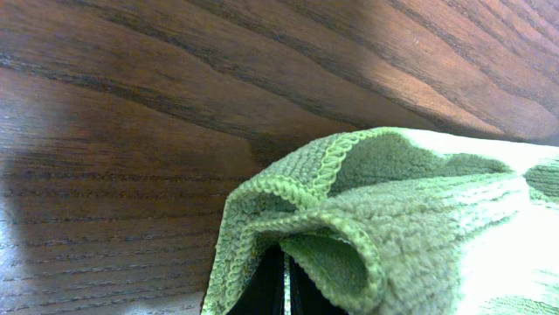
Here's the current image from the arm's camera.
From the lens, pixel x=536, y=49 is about 15 cm away.
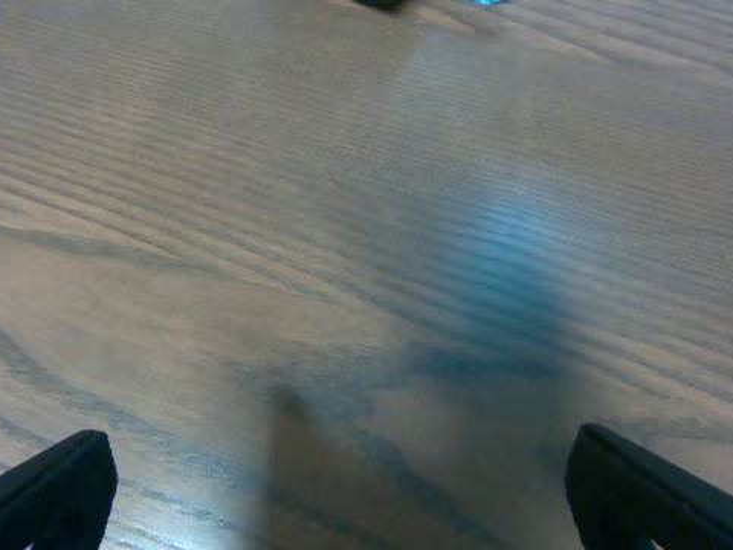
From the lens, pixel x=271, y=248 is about 21 cm away.
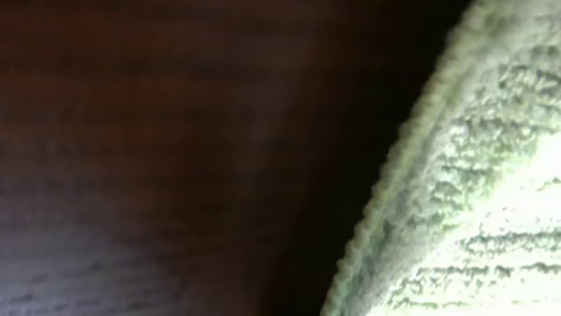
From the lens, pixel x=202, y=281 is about 7 cm away.
